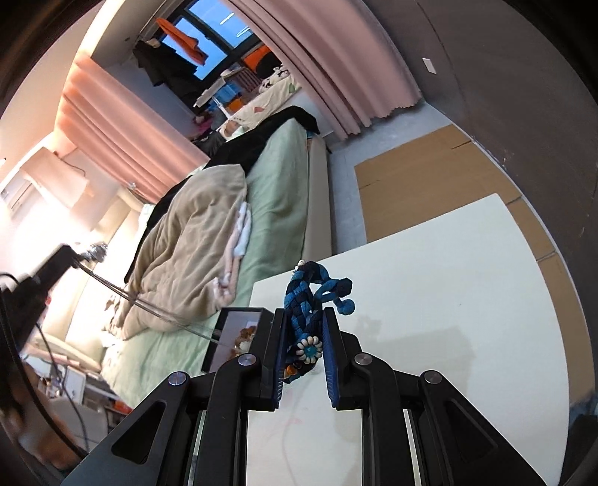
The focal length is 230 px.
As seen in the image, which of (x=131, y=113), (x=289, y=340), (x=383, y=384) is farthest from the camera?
(x=131, y=113)

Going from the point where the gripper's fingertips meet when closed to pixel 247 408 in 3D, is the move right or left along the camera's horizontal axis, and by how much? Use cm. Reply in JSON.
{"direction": "left", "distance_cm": 2.0}

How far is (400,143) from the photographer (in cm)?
114.1

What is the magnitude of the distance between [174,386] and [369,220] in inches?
40.01

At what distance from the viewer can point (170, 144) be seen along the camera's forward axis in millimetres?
1561

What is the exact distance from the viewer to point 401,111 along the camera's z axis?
132.9 cm

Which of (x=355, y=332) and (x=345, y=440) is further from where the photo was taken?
(x=355, y=332)

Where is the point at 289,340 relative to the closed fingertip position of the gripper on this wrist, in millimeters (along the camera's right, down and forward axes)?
(-8, 6, -16)

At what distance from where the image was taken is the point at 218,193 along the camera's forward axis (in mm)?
695

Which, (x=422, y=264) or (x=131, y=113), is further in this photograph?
(x=131, y=113)

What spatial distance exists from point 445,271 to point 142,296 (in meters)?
0.955

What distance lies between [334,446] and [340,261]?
25.7cm

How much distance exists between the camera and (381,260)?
0.298m

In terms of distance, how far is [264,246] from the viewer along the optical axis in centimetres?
55.5

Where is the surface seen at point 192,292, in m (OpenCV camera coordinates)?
(-0.254, 0.081, 0.488)

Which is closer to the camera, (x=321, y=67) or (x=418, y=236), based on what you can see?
(x=418, y=236)

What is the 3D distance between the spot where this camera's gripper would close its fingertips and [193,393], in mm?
77

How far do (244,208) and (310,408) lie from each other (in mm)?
580

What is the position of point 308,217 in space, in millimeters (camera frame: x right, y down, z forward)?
(24, -143, 804)

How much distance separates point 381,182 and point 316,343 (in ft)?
3.668

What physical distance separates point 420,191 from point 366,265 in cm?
77.3

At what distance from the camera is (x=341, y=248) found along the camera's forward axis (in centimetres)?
100.6

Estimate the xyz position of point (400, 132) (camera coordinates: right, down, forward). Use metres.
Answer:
(0.618, -0.790, 1.204)

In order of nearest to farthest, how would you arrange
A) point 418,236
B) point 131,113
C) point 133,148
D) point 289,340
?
point 289,340, point 418,236, point 131,113, point 133,148

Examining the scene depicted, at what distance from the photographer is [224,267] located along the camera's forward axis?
20.74 inches

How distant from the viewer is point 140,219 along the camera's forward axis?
126.1 cm

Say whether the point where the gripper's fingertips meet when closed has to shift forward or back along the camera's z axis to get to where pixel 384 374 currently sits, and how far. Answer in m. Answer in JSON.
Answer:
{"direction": "back", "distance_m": 0.060}
